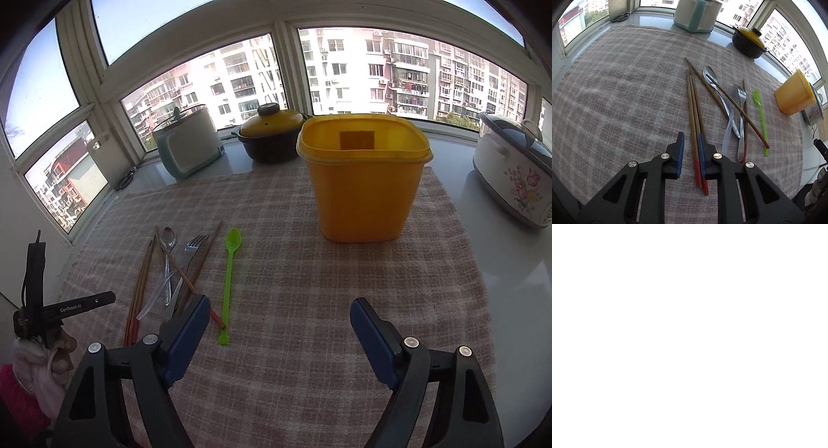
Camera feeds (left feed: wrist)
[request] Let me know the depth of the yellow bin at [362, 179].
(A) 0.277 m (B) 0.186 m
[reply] B
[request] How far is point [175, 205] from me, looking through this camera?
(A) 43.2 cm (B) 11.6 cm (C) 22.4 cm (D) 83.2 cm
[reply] A
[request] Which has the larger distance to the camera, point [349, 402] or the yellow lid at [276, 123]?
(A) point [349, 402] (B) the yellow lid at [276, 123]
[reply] B
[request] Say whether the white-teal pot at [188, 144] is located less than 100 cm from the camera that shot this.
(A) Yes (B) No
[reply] A
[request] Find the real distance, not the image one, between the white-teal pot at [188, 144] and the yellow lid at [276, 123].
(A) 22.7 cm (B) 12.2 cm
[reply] A
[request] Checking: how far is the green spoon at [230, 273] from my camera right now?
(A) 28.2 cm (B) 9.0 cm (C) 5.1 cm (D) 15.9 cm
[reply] A
